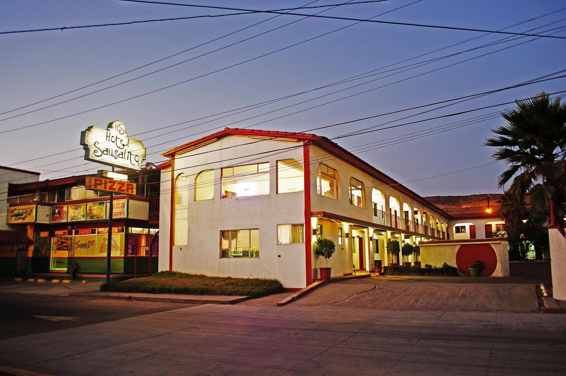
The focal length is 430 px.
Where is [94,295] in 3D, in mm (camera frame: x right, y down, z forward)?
(-8705, 4958, 19812)

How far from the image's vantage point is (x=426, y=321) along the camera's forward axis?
1126 centimetres

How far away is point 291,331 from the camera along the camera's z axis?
34.1ft

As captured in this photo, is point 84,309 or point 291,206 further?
point 291,206

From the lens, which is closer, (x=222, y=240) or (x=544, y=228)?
(x=222, y=240)

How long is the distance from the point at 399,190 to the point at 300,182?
15.3m

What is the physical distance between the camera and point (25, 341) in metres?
9.67

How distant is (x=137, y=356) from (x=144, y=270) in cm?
2012

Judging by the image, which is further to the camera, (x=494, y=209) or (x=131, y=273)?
(x=494, y=209)

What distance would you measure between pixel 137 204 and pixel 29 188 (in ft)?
36.5

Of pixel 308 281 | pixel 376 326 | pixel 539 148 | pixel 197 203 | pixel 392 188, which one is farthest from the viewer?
pixel 392 188

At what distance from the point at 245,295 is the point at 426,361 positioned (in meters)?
11.0

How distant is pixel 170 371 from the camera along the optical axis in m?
7.10

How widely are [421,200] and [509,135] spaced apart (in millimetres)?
29138

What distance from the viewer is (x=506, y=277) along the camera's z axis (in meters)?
21.3

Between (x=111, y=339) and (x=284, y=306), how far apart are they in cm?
650

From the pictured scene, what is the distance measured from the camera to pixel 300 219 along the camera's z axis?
19.9 metres

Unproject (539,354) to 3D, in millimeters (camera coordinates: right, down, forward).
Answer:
(4378, 2847, 7305)

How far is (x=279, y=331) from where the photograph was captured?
1042 cm

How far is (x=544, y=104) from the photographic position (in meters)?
12.9

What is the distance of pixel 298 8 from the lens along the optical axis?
1136 cm

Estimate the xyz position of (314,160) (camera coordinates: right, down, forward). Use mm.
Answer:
(1533, -1329, 20609)

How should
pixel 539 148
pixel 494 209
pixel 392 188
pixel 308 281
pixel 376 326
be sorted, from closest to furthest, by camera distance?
pixel 376 326 < pixel 539 148 < pixel 308 281 < pixel 392 188 < pixel 494 209
